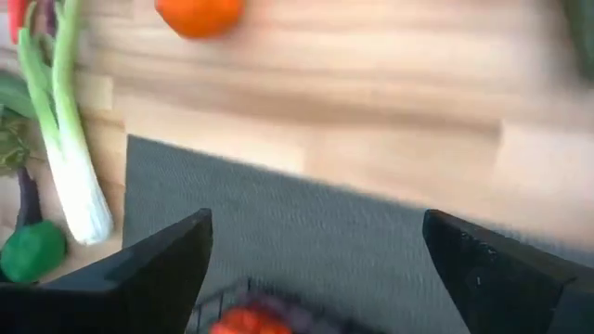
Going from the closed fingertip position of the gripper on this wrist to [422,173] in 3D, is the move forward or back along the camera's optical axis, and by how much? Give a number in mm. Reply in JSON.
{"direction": "forward", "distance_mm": 140}

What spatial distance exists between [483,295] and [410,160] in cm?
18.3

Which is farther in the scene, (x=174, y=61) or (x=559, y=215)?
(x=174, y=61)

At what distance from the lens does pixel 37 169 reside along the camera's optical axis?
0.459 meters

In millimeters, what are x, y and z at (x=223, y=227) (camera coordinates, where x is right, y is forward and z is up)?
(-78, 332, -65)

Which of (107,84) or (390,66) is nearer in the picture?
(390,66)

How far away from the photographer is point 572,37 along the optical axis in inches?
8.06

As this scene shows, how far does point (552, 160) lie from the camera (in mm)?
215

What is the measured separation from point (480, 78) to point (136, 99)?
1.180 feet

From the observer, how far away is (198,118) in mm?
331

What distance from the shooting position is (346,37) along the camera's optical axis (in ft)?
0.858

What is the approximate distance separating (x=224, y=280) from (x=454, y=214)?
0.810 ft

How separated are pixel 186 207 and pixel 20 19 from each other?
0.348 meters

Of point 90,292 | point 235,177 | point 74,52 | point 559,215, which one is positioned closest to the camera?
point 90,292

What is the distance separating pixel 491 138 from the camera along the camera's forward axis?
0.748 ft

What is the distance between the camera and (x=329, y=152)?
0.911 feet

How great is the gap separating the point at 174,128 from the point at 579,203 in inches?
14.62

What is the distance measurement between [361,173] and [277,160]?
0.083 meters

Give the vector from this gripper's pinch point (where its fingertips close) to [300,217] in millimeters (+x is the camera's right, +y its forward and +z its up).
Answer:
(-5, 186, -29)

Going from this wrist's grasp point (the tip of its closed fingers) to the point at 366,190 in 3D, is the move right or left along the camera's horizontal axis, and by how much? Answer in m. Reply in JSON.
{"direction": "right", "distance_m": 0.054}

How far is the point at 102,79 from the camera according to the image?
383 millimetres

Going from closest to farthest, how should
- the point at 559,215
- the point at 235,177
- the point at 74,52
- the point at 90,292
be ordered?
the point at 90,292 < the point at 559,215 < the point at 235,177 < the point at 74,52

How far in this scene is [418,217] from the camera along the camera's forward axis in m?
0.253

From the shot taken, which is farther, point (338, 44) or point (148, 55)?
point (148, 55)

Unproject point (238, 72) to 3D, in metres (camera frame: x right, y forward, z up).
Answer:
(-0.056, 0.305, 0.098)

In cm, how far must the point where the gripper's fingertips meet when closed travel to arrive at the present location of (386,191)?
16.7

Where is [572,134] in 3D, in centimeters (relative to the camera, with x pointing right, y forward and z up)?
(19.5, 20.9, 2.4)
